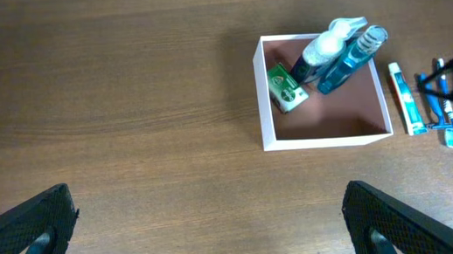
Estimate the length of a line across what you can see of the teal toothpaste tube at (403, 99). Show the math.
True span: about 14.7 cm
Opposite edges: (388, 64), (419, 134)
Span in pixels = sqrt((419 - 388)^2 + (134 - 64)^2) = 77 px
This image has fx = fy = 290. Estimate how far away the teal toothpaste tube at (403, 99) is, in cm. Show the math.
Distance from the camera = focal length * true span / span in pixels = 290 * 14.7 / 77 = 55.4 cm
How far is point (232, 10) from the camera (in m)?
0.637
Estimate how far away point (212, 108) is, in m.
0.559
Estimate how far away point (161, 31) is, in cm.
61.8
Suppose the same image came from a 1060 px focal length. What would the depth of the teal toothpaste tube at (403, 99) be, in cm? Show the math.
Distance from the camera = focal length * true span / span in pixels = 1060 * 14.7 / 77 = 202.4 cm
